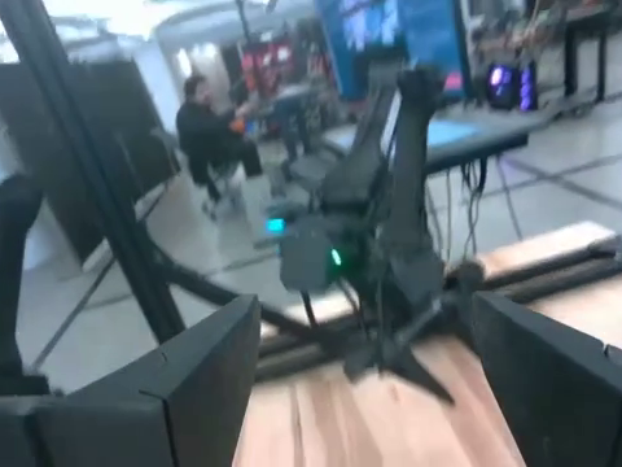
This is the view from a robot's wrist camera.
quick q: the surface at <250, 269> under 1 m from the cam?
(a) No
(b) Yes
a
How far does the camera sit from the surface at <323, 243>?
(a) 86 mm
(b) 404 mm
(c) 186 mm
b
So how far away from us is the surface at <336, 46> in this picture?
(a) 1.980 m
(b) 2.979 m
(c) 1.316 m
c
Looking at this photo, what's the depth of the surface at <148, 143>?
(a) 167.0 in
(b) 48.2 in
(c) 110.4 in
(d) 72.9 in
a
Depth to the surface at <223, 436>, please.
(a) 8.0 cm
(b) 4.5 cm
a
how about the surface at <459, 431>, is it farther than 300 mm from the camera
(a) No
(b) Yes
b
